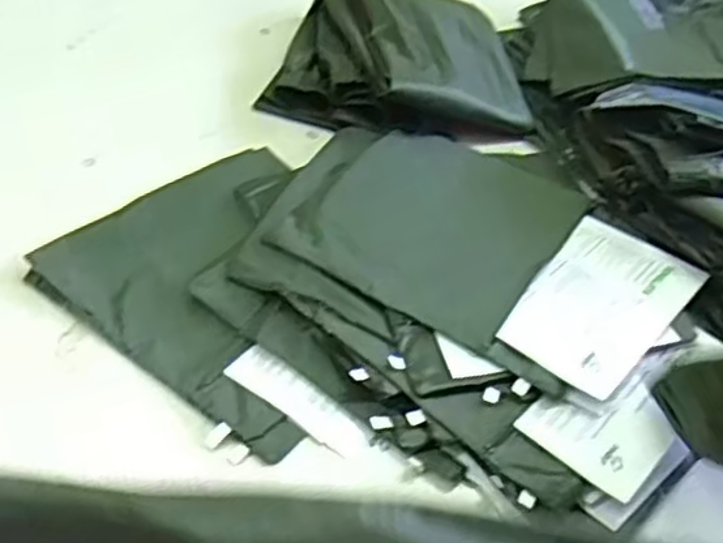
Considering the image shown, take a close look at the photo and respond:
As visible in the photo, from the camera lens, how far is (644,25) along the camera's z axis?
3.573ft

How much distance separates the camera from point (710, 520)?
623 mm

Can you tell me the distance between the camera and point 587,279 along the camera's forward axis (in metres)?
0.732

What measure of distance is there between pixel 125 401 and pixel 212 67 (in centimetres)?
49.6

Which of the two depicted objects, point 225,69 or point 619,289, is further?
point 225,69

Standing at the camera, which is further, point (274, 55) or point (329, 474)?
point (274, 55)

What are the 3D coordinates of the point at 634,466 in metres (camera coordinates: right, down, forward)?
(0.210, 0.150, 0.612)

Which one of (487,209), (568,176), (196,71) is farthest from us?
(196,71)

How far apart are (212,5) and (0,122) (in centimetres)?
36.2

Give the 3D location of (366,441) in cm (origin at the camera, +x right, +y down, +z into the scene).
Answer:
(0.4, 13.5, 62.9)

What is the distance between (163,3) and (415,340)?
67.6cm

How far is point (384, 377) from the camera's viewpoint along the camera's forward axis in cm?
64.1

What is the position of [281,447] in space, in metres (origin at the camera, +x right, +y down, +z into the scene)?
(-0.063, 0.137, 0.619)

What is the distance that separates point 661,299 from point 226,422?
0.403m

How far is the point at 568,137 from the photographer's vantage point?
0.933 meters

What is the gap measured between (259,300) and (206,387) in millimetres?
94

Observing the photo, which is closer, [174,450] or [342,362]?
[174,450]

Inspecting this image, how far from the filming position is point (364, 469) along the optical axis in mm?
612

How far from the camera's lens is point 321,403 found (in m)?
0.648

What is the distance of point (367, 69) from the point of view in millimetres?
895

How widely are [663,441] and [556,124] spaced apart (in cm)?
43.8

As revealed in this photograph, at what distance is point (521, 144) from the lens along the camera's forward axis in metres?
0.916

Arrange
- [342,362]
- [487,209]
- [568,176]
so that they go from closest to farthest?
[342,362], [487,209], [568,176]
